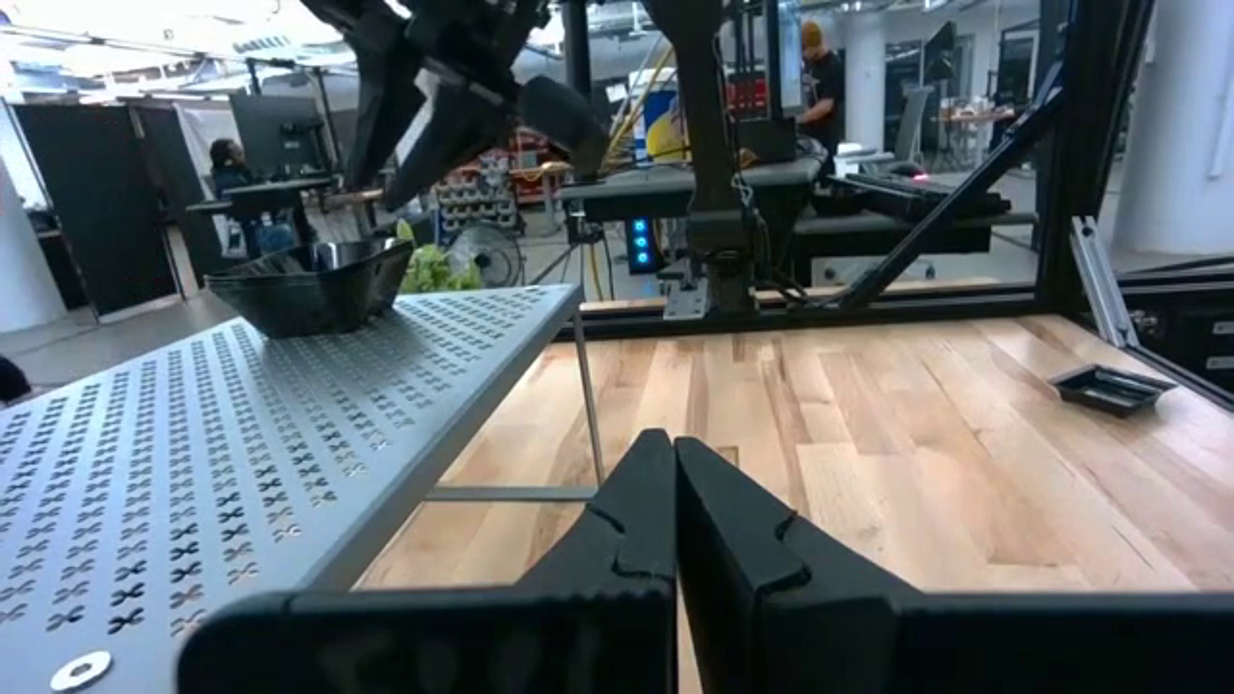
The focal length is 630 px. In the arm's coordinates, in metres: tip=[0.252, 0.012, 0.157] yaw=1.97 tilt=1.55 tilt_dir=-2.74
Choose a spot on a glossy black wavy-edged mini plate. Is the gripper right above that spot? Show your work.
Glossy black wavy-edged mini plate: at (309, 290)
Where the gripper would land: below the image
Offset right in the image ≈ -0.172 m
Offset up in the image ≈ 0.208 m
Image right, in the arm's axes = (cos(yaw), sin(yaw)) = (cos(1.97), sin(1.97)) = (-0.389, 0.921)
Image up, in the arm's axes = (-sin(yaw), cos(yaw)) = (-0.921, -0.389)
Move = offset right × image right + offset up × image up = -0.172 × (-0.389, 0.921) + 0.208 × (-0.921, -0.389) = (-0.125, -0.239) m
New position = tip + move = (0.252, 0.012) + (-0.125, -0.239) = (0.127, -0.227) m
Distance to move = √((-0.125)² + (-0.239)²) = 0.270 m
Lined up (within 0.02 m)? 0.270 ≥ 0.02, so no
